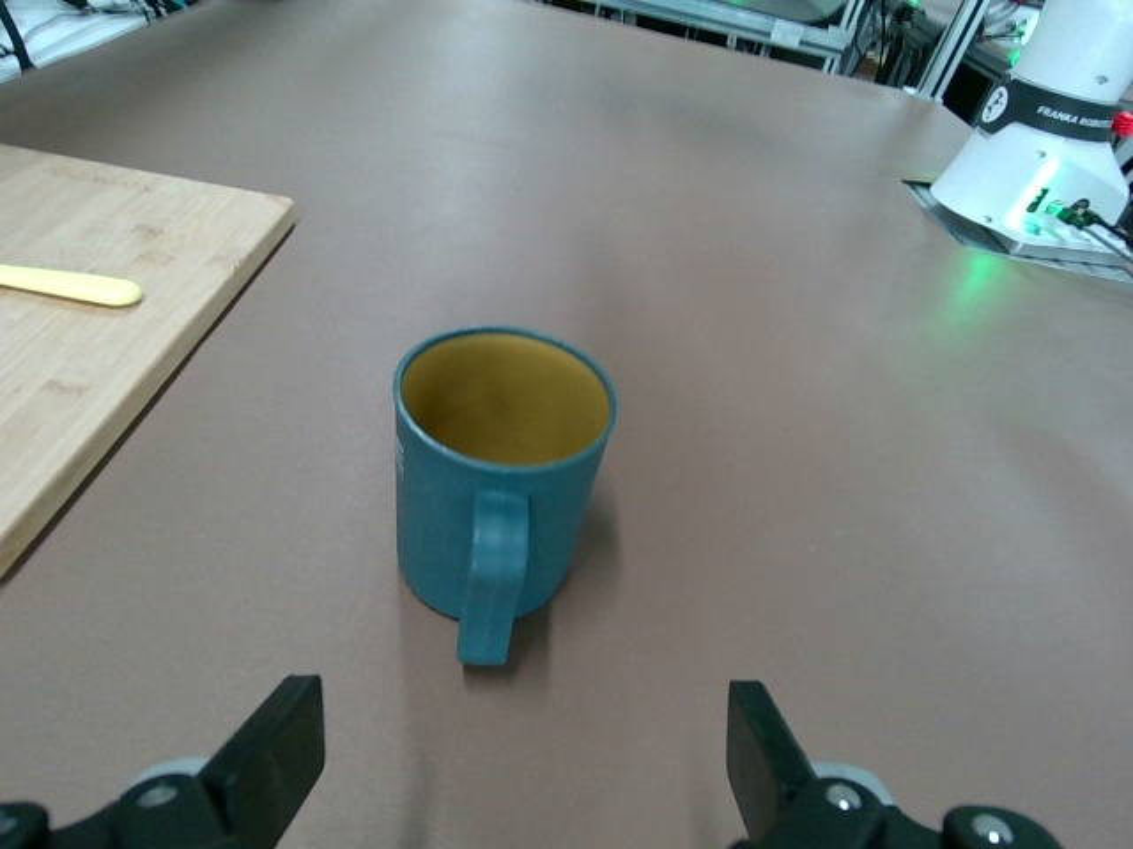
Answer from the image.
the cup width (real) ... 2.8 inches
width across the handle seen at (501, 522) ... 0.7 inches
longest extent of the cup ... 4.9 inches
